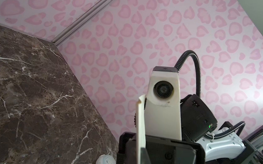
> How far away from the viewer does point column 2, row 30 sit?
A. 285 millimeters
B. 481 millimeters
B.
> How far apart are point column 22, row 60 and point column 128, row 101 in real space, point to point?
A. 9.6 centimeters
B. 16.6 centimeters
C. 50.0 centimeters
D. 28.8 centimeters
C.
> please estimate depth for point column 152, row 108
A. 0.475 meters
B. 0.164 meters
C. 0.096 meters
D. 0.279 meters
B.
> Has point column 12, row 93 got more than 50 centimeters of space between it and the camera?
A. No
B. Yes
A.
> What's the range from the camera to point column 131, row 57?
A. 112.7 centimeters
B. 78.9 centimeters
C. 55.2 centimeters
B.
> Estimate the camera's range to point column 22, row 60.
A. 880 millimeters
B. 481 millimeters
B.
